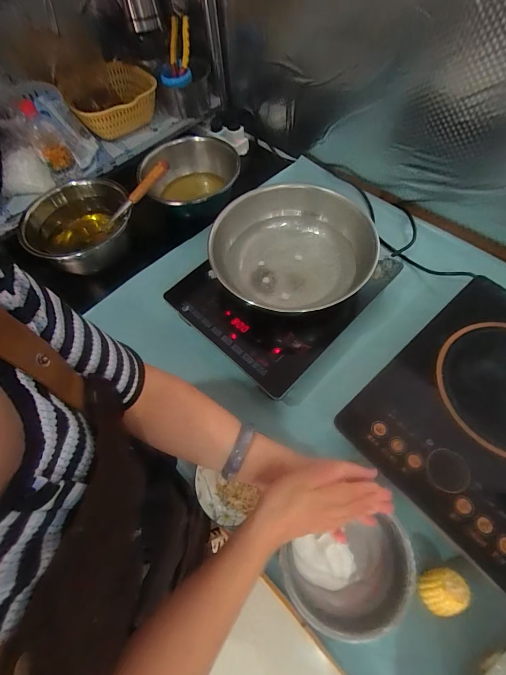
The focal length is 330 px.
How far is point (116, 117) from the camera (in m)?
0.847
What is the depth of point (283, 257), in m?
0.605
